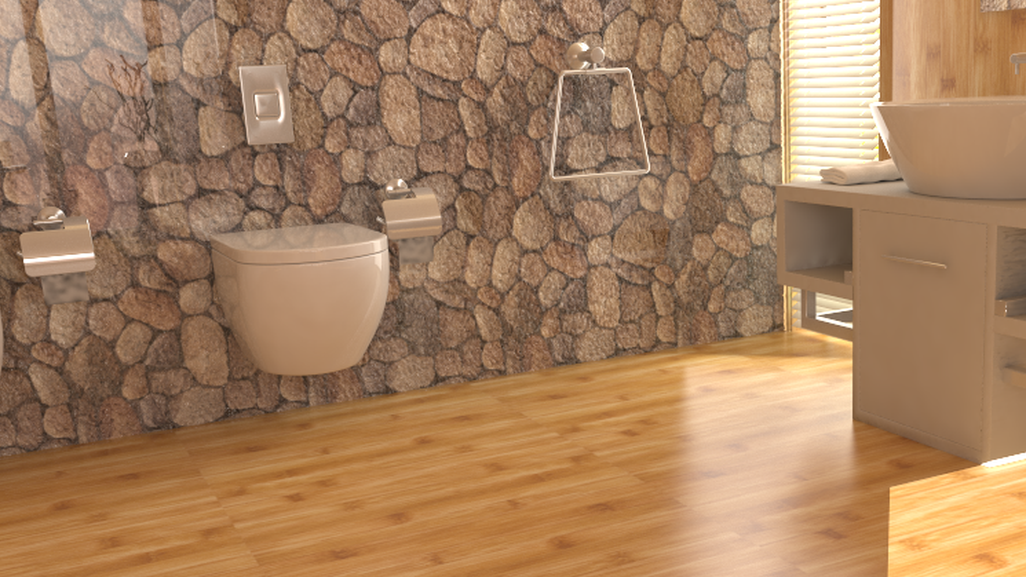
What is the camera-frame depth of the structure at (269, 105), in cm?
319.5
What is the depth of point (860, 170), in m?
3.183
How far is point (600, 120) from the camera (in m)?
3.498
